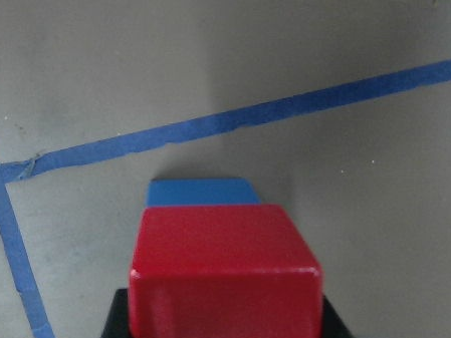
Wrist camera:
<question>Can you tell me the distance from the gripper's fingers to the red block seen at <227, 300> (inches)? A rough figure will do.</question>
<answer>roughly 2 in</answer>
